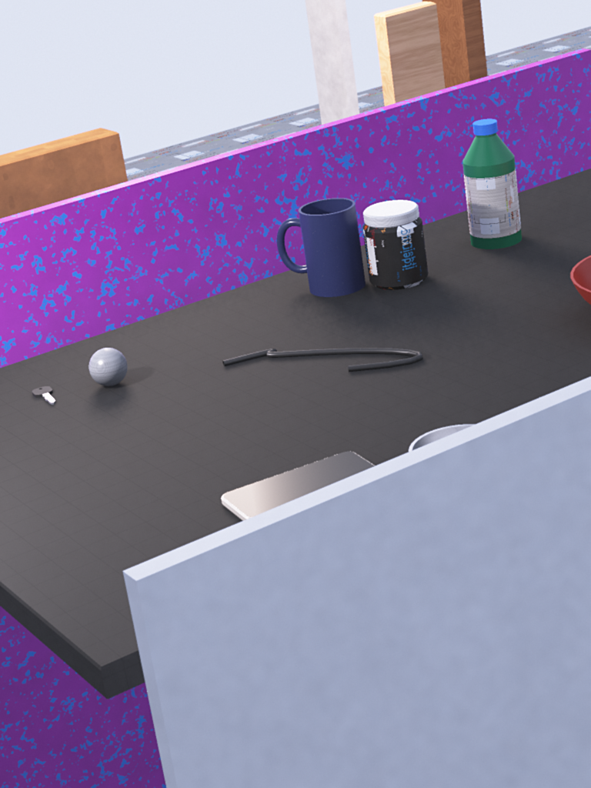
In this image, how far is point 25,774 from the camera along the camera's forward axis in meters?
2.379

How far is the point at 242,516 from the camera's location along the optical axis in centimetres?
149.9

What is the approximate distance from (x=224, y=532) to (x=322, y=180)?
1.282 meters

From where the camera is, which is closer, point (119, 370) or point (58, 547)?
point (58, 547)

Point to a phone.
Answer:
(292, 484)

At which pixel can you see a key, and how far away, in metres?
(44, 393), 1.858 metres

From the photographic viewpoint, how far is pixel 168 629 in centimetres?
116.6

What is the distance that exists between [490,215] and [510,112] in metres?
0.511

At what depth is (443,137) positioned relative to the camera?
8.214ft

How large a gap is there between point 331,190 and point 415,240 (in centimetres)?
43.4

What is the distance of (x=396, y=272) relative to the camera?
201.2cm

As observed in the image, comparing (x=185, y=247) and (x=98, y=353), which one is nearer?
(x=98, y=353)

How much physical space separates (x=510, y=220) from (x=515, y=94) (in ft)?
1.684

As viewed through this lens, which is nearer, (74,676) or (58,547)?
(58,547)

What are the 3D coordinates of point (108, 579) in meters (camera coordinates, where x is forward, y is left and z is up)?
(1.435, 0.161, -0.159)

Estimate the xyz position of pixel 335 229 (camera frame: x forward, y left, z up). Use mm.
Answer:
(2004, -48, 198)

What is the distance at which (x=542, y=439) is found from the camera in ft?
4.329

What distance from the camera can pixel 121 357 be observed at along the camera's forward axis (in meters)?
1.847

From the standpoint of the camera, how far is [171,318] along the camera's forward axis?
204.6 centimetres
